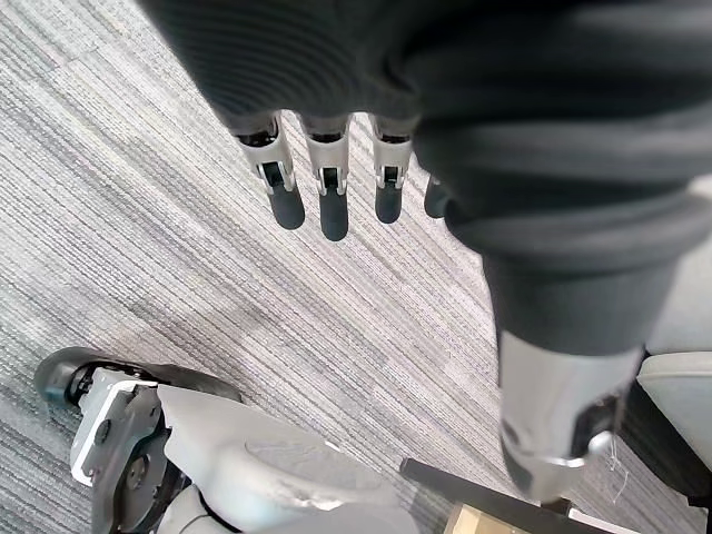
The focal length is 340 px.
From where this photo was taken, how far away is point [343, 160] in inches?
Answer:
Roughly 5.7 inches from the viewpoint.
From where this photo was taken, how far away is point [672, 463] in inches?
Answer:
Roughly 28.2 inches from the viewpoint.
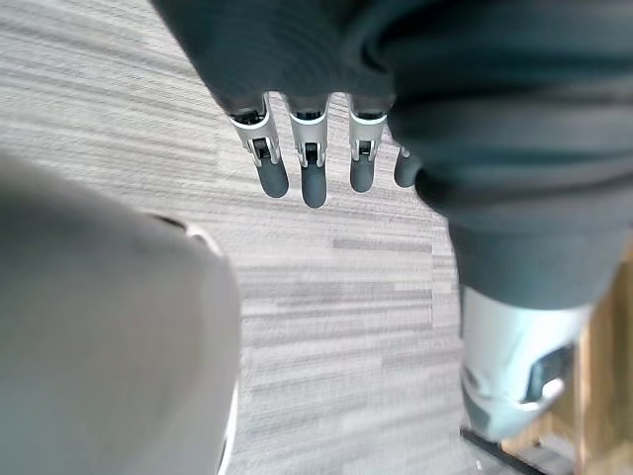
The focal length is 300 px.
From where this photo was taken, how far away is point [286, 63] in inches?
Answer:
Roughly 2.6 inches from the viewpoint.
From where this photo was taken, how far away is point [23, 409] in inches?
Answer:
Roughly 3.6 inches from the viewpoint.
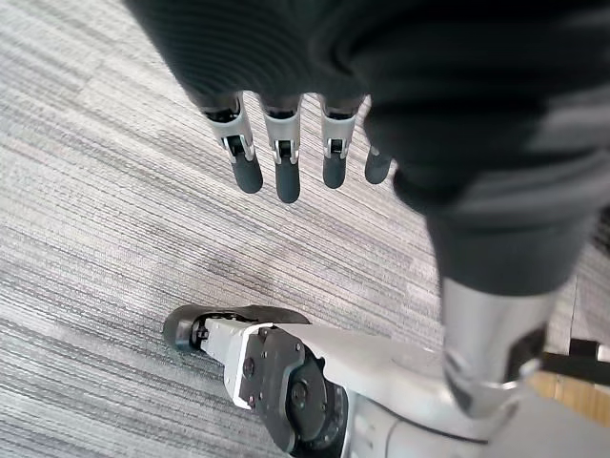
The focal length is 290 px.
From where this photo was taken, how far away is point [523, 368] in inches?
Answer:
Roughly 2.6 inches from the viewpoint.
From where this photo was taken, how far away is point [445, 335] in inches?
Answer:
Roughly 2.8 inches from the viewpoint.
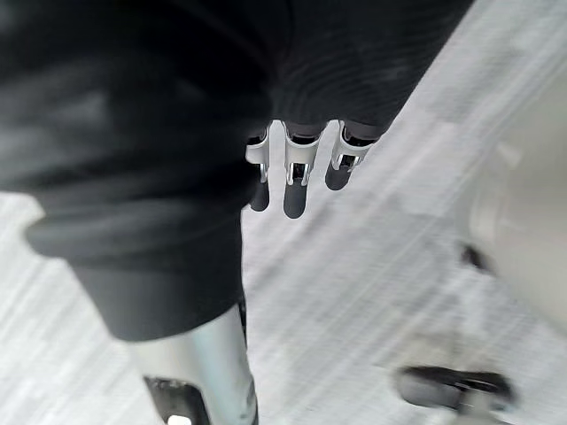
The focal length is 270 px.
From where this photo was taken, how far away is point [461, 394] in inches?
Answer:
Roughly 18.4 inches from the viewpoint.
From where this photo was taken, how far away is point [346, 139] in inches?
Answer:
Roughly 5.1 inches from the viewpoint.
